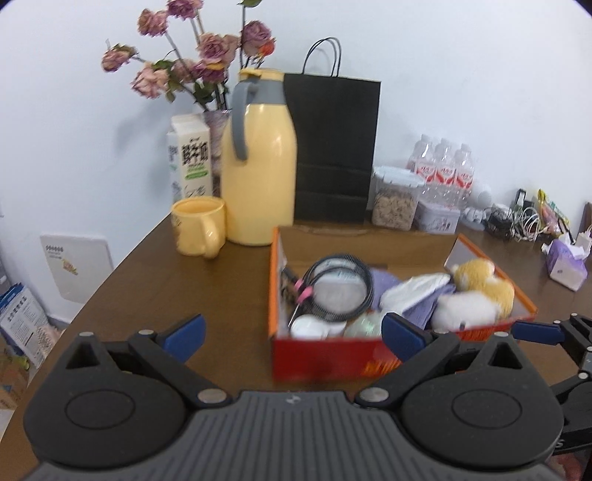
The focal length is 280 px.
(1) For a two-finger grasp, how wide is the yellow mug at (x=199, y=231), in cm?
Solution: 9.3 cm
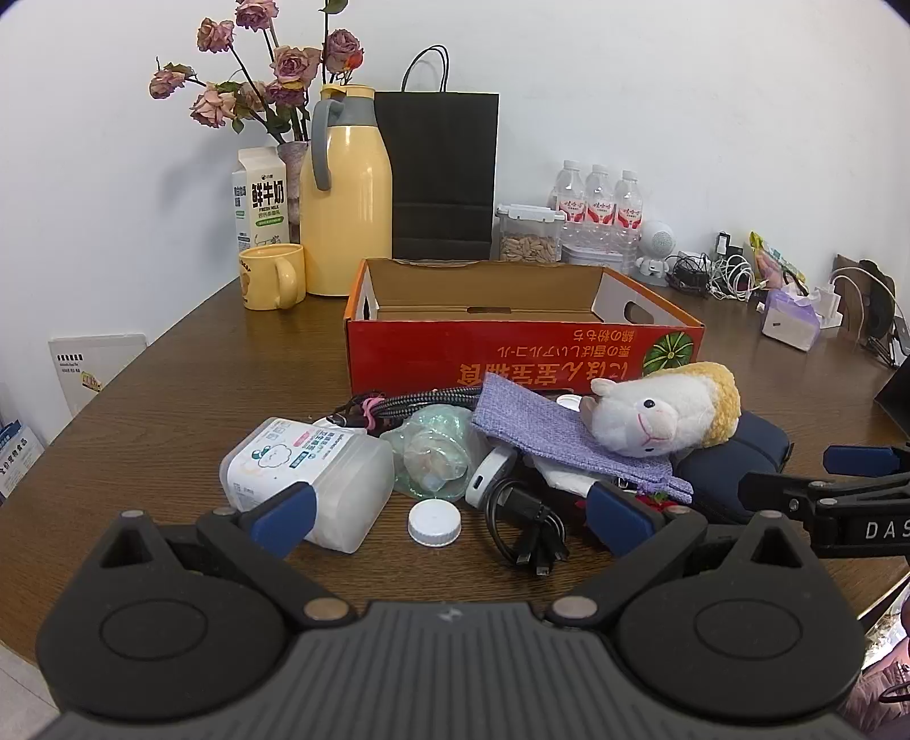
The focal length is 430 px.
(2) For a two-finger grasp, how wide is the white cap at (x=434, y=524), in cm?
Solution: 2.9 cm
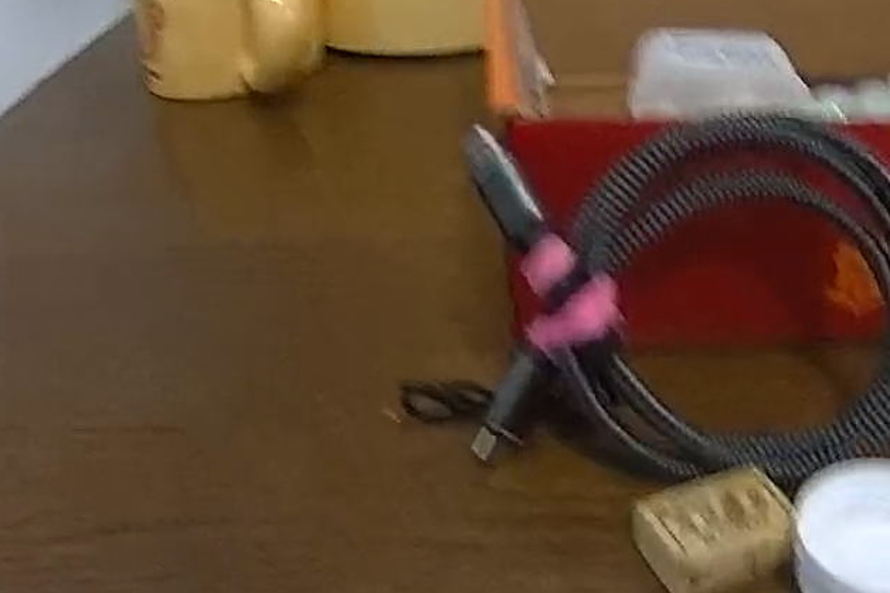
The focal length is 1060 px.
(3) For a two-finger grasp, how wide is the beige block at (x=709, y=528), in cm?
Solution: 3.4 cm
